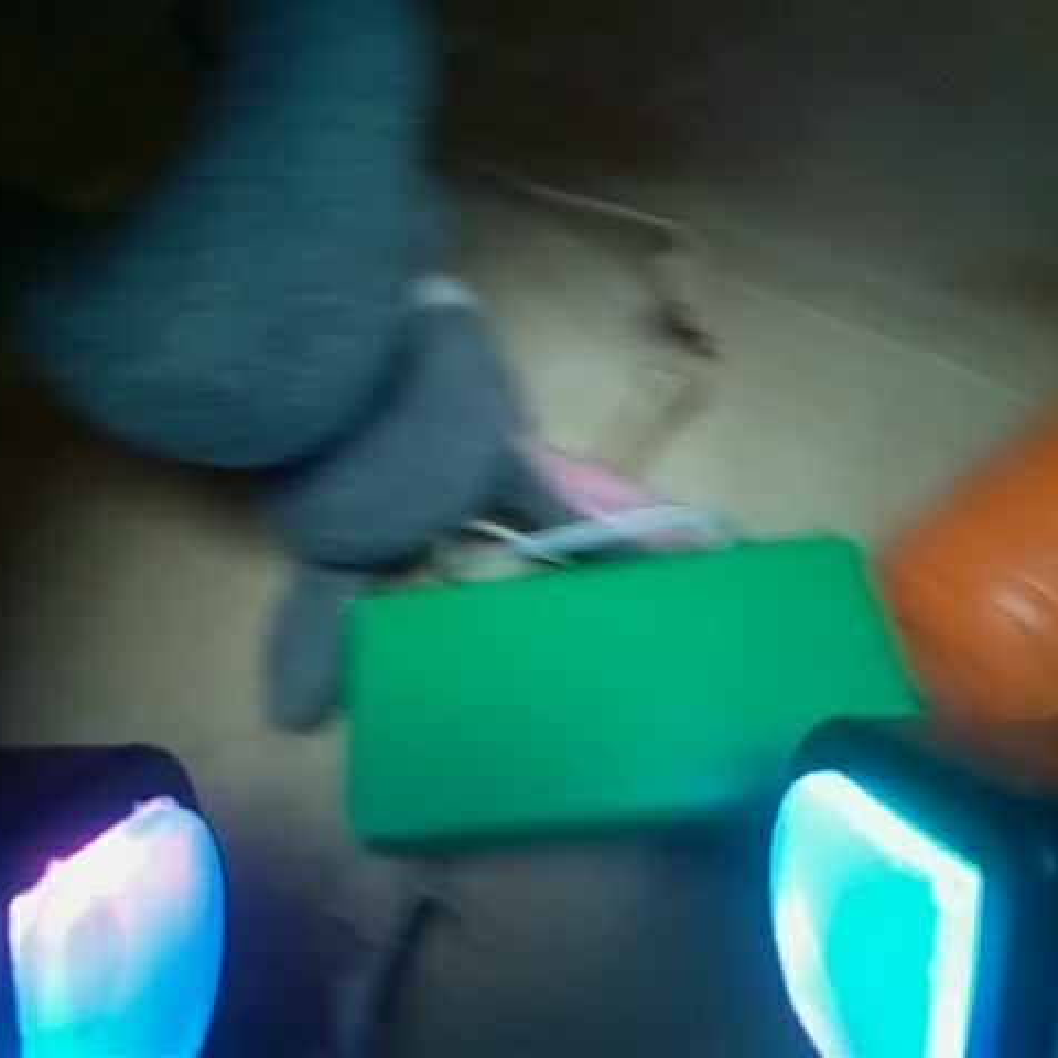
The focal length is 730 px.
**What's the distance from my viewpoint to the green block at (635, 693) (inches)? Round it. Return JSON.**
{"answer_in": 3}

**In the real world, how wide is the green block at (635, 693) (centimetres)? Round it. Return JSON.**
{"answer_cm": 3}

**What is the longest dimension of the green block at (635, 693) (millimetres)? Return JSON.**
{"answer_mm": 59}

